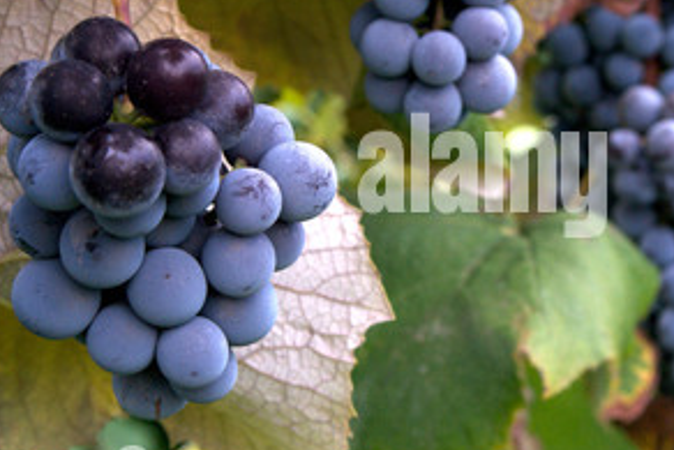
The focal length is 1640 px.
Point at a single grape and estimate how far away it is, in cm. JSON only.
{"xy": [116, 171], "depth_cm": 27.1}
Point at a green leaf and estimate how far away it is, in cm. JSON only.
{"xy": [481, 338], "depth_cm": 41.5}
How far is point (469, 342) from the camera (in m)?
0.41
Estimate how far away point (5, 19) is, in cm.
31.2
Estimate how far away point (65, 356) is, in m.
0.35
